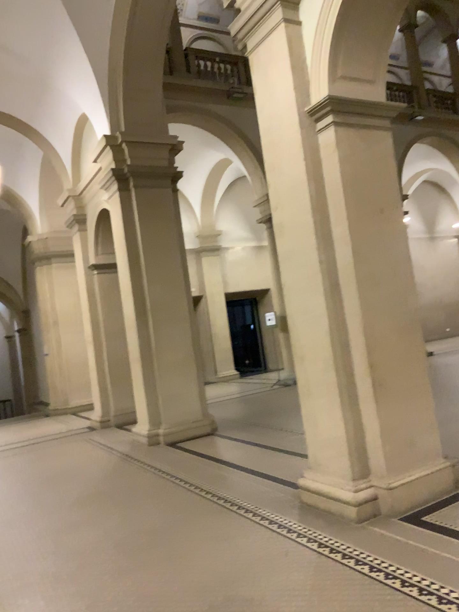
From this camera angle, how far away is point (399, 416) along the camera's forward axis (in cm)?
390

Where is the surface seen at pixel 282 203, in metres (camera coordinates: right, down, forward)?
(0.45, -0.81, 4.33)

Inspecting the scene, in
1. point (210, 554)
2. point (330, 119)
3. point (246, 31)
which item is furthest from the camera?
point (246, 31)

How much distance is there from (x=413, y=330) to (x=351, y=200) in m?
1.14

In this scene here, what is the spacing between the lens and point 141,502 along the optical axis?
480 cm

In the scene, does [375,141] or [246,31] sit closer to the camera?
[375,141]

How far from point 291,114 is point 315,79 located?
0.32 metres

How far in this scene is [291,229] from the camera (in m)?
4.24

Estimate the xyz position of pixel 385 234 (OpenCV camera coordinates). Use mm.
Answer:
(1239, -515, 4051)

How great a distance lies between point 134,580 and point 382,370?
2.27 metres

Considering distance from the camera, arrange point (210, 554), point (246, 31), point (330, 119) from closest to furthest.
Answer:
point (210, 554) < point (330, 119) < point (246, 31)

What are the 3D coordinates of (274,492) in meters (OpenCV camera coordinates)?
(0.42, 1.73, 4.57)

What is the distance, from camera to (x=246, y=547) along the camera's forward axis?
355cm

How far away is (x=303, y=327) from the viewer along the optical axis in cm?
423

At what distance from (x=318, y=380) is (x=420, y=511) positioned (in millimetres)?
1196

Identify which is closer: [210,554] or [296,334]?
[210,554]

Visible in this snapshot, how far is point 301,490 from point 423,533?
1.29m

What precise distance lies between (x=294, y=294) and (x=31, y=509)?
10.8 ft

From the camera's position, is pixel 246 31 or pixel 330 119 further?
pixel 246 31

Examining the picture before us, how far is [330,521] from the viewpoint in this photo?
149 inches

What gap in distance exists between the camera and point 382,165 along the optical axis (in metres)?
4.12

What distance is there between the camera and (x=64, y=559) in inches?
149

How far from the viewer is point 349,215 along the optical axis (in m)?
3.95
